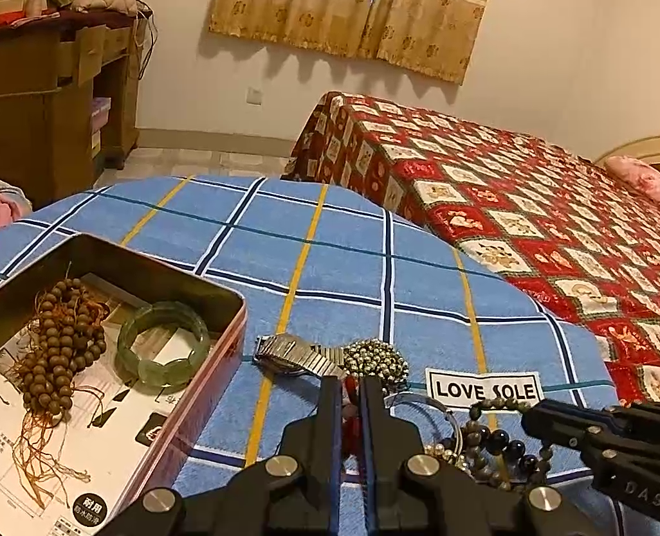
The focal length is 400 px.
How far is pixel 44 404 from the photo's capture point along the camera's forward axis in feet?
0.54

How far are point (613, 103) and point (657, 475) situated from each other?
2751mm

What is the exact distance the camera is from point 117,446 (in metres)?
0.17

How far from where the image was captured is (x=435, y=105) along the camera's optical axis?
2264 mm

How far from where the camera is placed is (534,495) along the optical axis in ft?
0.20

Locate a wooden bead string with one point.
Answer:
(62, 351)

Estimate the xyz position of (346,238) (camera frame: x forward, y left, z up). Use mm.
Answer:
(402, -17, 30)

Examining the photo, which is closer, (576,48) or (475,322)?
(475,322)

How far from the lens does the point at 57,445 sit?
160mm

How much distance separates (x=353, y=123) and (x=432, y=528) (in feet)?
3.40

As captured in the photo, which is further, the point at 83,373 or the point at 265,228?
the point at 265,228

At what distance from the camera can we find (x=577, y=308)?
0.40 meters

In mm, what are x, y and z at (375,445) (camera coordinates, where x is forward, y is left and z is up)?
(85, -10, -41)

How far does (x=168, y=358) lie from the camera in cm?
23.5

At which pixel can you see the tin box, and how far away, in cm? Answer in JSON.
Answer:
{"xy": [225, 351], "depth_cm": 20.8}

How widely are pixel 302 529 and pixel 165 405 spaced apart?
0.17 m

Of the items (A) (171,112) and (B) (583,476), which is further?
(A) (171,112)

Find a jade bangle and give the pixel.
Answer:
[162,337]

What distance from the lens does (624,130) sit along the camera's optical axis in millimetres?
1882

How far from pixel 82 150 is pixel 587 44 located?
3.05 m
